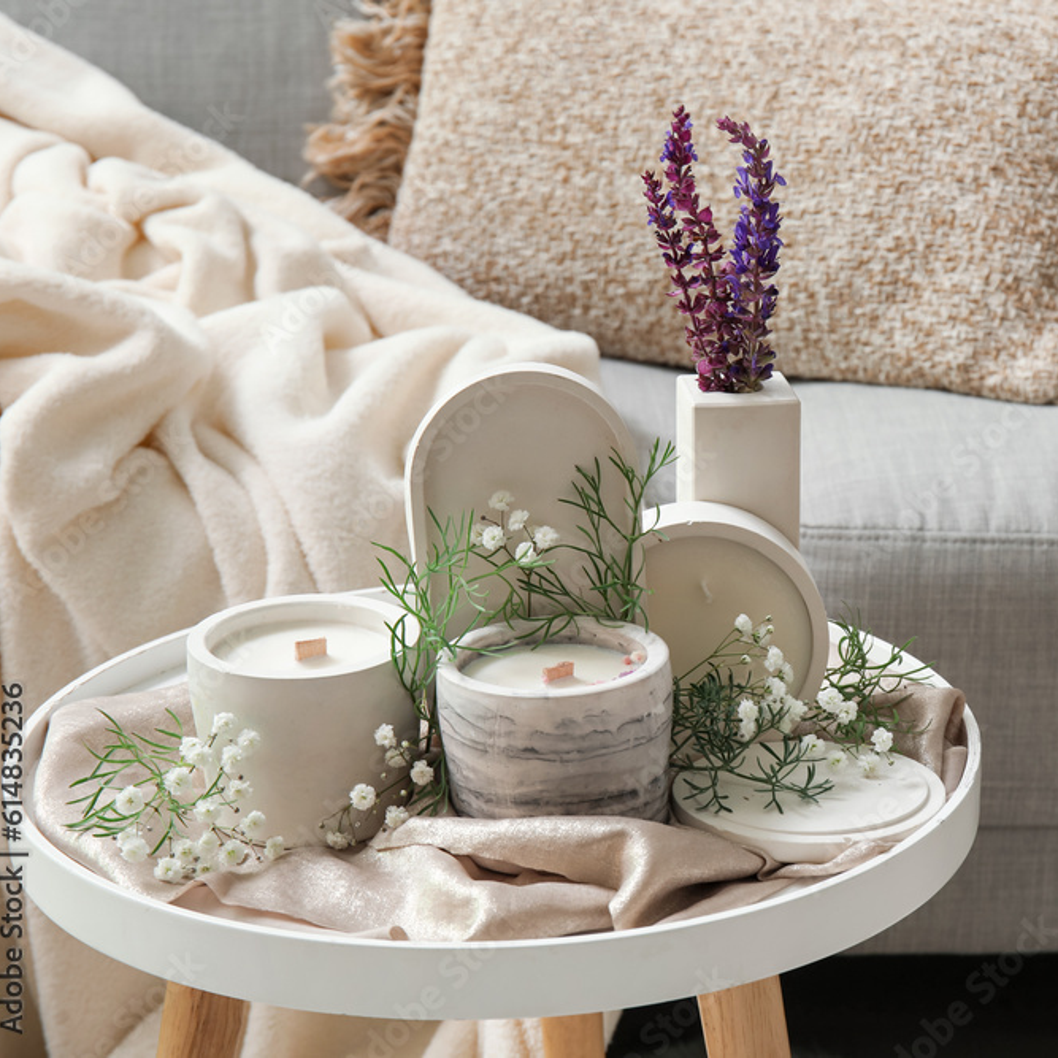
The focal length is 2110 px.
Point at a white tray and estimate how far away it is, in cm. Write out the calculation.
Pixel: (479, 965)
Edges: (35, 901), (923, 901)
Size in pixels = 923 - 35 = 888 px
Actual size ≈ 34.7 cm
Distance from the camera = focal length * actual size / size in pixels = 2110 * 34.7 / 888 = 82.5 cm
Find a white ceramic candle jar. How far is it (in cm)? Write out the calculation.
Pixel: (300, 700)
Edges: (287, 598), (322, 843)
Size in pixels = sqrt((322 - 287)^2 + (843 - 598)^2) = 247 px
Actual size ≈ 10.3 cm
Distance from the camera = focal length * actual size / size in pixels = 2110 * 10.3 / 247 = 88.0 cm
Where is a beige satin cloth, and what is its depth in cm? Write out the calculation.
Pixel: (473, 851)
Edges: (42, 831), (955, 787)
Size in pixels = sqrt((955 - 42)^2 + (831 - 787)^2) = 914 px
Actual size ≈ 37.0 cm
Distance from the camera = focal length * actual size / size in pixels = 2110 * 37.0 / 914 = 85.4 cm
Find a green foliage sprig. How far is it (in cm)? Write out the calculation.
Pixel: (513, 587)
Edges: (341, 812), (674, 451)
Size in pixels = sqrt((674 - 341)^2 + (812 - 451)^2) = 491 px
Actual size ≈ 21.3 cm
Distance from the camera = focal length * actual size / size in pixels = 2110 * 21.3 / 491 = 91.5 cm
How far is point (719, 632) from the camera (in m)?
0.964
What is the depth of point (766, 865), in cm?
87.3
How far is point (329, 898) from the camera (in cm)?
84.6
